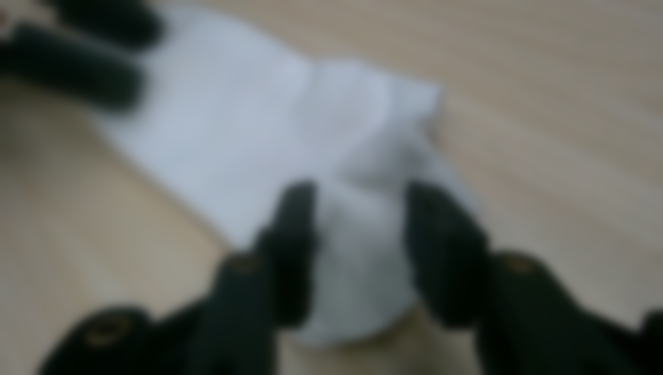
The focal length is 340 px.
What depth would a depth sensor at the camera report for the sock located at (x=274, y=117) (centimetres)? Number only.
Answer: 13.3
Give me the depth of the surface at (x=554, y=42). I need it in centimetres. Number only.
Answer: 14.3
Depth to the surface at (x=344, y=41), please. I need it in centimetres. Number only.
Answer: 16.1
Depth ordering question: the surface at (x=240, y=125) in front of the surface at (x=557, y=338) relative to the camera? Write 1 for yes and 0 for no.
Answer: 0
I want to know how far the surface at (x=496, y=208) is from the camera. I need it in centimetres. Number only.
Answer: 11.4
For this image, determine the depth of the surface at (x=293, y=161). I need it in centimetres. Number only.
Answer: 11.7
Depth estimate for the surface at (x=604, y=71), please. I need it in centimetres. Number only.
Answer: 13.3
